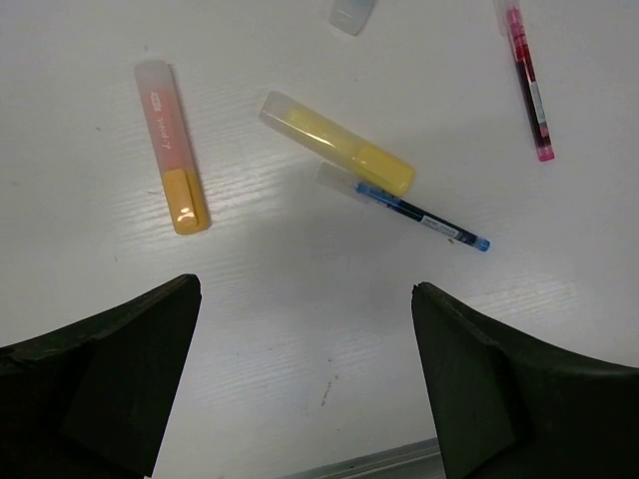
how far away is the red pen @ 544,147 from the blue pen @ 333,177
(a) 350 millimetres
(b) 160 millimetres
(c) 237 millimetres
b
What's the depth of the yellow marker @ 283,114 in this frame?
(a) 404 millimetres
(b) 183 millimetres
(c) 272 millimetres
c
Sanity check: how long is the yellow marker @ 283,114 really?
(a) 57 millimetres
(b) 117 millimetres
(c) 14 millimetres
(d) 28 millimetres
b
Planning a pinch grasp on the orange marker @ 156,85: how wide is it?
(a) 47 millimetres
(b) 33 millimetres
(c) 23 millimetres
c
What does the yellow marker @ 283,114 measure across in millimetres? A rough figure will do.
23 millimetres
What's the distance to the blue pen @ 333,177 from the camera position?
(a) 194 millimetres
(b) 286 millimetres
b
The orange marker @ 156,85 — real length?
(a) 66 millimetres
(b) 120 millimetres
b
